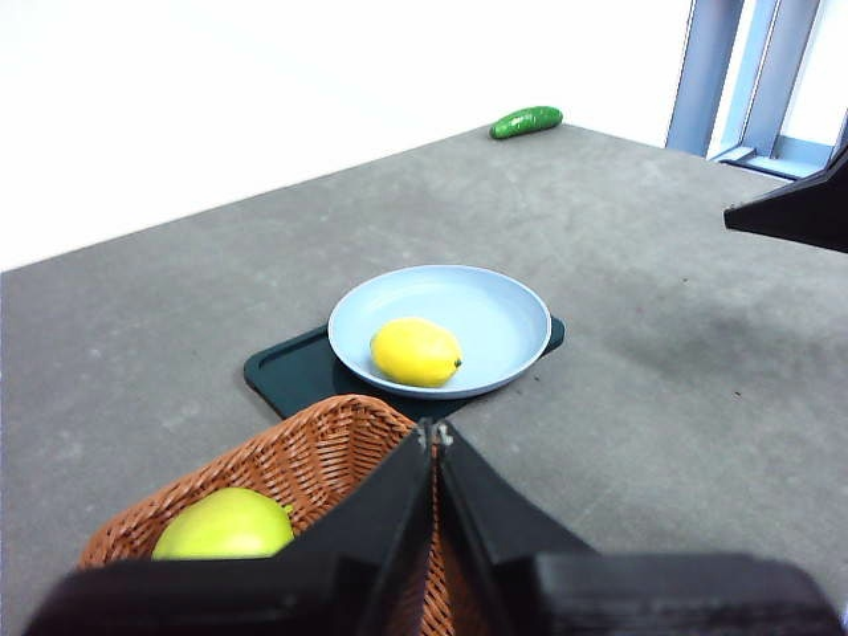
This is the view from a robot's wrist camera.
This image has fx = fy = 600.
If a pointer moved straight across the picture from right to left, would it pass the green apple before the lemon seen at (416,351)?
no
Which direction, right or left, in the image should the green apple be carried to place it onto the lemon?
right
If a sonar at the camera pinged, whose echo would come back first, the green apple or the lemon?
the green apple
